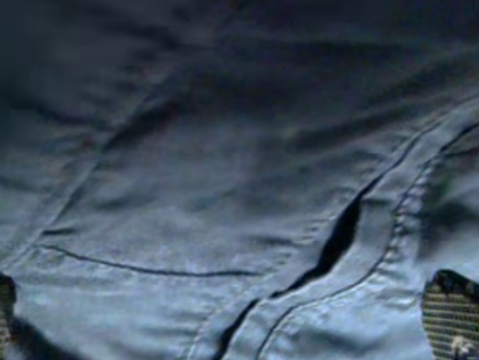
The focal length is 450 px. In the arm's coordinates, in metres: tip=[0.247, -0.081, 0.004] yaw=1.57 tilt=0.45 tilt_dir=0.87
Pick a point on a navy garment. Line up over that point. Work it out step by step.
Navy garment: at (214, 107)
Where the gripper would land: (185, 228)
Gap right in the image ≈ 0.008 m
Gap up in the image ≈ 0.033 m
Image right, in the arm's axes = (cos(yaw), sin(yaw)) = (cos(1.57), sin(1.57)) = (0.001, 1.000)
Image up, in the arm's axes = (-sin(yaw), cos(yaw)) = (-1.000, 0.001)
Move = gap right × image right + gap up × image up = 0.008 × (0.001, 1.000) + 0.033 × (-1.000, 0.001) = (-0.033, 0.008) m
New position = tip + move = (0.247, -0.081) + (-0.033, 0.008) = (0.214, -0.073) m
Distance to move = √((-0.033)² + 0.008²) = 0.034 m
Lined up before moving (within 0.02 m)? 0.034 ≥ 0.02, so no
